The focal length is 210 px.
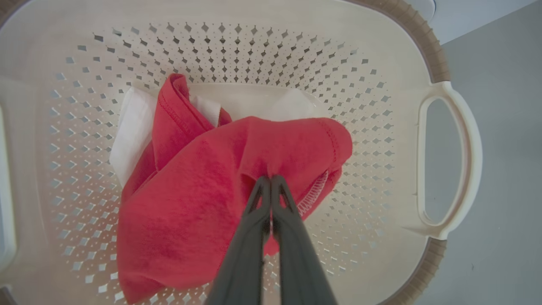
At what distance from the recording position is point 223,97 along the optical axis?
0.782 ft

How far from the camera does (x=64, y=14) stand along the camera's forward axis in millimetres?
132

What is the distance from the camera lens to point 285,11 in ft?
0.483

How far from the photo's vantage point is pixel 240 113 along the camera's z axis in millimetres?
248

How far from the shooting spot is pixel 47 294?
0.138m
